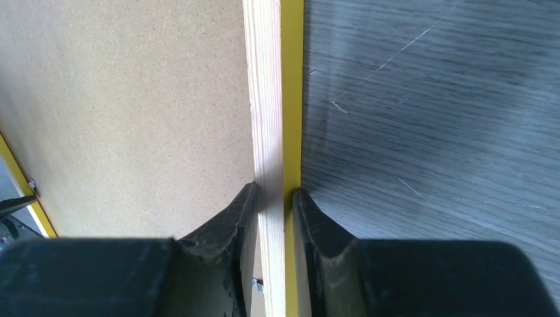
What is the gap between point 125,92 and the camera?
0.18m

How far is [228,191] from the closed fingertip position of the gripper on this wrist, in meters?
0.04

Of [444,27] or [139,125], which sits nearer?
[444,27]

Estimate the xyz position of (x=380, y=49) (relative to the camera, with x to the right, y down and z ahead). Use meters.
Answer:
(0.037, -0.041, 0.106)

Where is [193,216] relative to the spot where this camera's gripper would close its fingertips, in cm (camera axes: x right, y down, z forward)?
(-6.2, 2.5, 6.1)

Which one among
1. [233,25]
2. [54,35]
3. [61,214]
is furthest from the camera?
[61,214]

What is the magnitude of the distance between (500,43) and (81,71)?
0.24m

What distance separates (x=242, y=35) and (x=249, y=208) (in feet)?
0.25

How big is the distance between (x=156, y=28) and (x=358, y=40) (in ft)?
0.34

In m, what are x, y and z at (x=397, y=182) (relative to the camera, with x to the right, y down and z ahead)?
(0.051, 0.010, 0.127)

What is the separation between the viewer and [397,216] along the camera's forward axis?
13.5 cm

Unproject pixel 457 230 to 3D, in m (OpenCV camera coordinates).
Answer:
(0.077, 0.031, 0.124)

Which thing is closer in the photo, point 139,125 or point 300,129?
point 300,129

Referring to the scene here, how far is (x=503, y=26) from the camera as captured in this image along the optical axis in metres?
0.09

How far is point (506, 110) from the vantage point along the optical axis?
0.10 metres

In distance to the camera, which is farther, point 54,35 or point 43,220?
point 43,220

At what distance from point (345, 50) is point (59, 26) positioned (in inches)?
7.50

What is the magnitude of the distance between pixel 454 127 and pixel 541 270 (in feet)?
0.23

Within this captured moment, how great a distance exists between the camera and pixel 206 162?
0.18m

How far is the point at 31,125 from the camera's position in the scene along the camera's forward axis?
10.60 inches

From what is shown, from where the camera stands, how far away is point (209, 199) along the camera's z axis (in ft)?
0.63

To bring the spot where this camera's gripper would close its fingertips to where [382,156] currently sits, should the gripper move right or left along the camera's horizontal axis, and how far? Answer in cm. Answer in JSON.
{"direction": "right", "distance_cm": 4.7}

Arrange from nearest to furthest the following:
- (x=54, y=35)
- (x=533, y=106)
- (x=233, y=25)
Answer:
(x=533, y=106) < (x=233, y=25) < (x=54, y=35)

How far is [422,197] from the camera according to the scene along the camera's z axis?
124 millimetres

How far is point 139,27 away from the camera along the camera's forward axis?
6.03 inches

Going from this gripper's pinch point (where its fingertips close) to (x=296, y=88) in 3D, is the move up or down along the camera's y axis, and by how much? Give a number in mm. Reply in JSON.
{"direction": "up", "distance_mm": 47}

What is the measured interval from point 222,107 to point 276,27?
5.7cm
